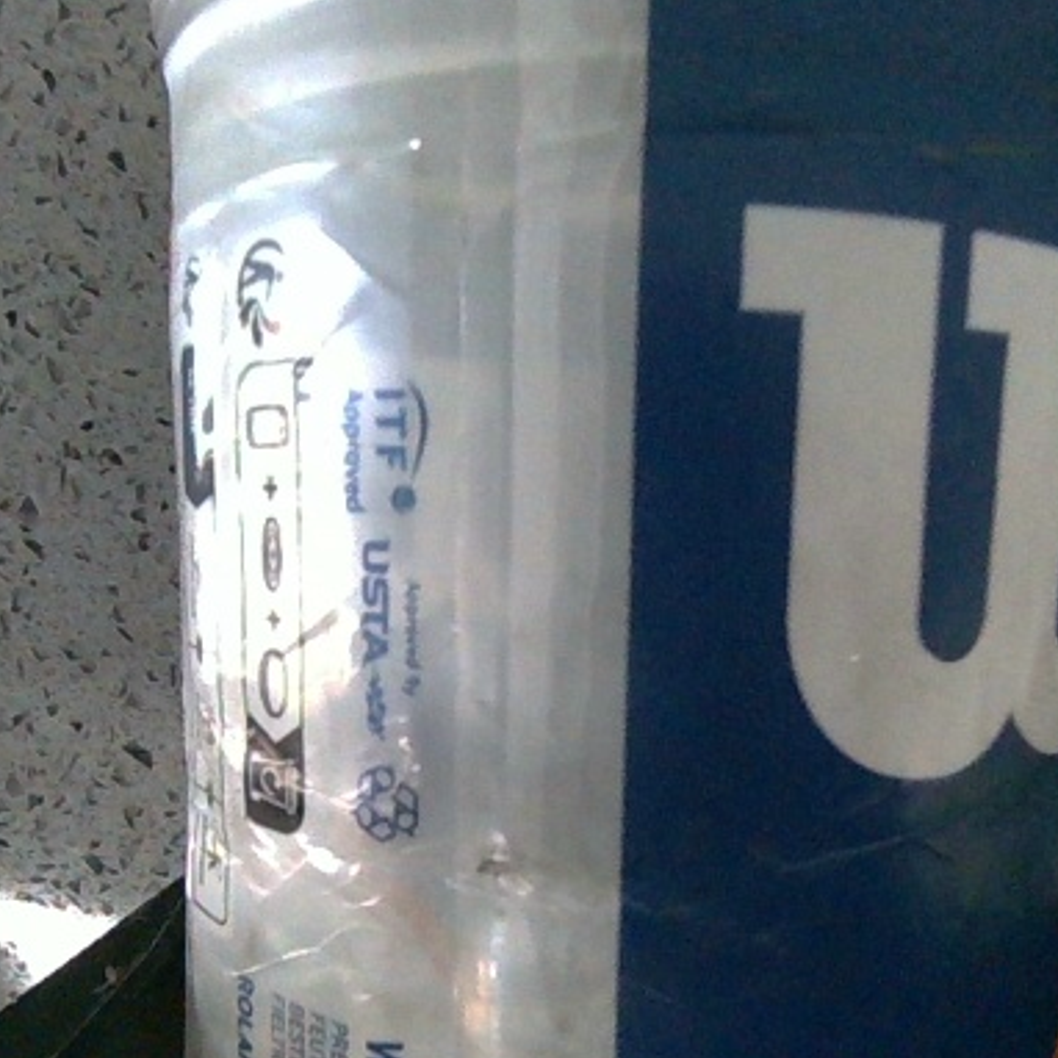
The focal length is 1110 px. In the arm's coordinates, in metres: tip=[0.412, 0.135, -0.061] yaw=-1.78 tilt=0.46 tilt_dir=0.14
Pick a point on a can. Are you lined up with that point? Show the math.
Can: at (652, 347)
Where the gripper would land: (655, 912)
Gap right in the picture ≈ 0.002 m
Gap up in the picture ≈ 0.044 m
Picture right, in the arm's axes = (cos(yaw), sin(yaw)) = (cos(-1.78), sin(-1.78)) = (-0.208, -0.978)
Picture up, in the arm's axes = (-sin(yaw), cos(yaw)) = (0.978, -0.208)
Move = gap right × picture right + gap up × picture up = 0.002 × (-0.208, -0.978) + 0.044 × (0.978, -0.208) = (0.043, -0.011) m
New position = tip + move = (0.412, 0.135) + (0.043, -0.011) = (0.455, 0.124) m
Length of the move = √(0.043² + (-0.011)²) = 0.044 m
Lined up (within 0.02 m)? 0.044 ≥ 0.02, so no
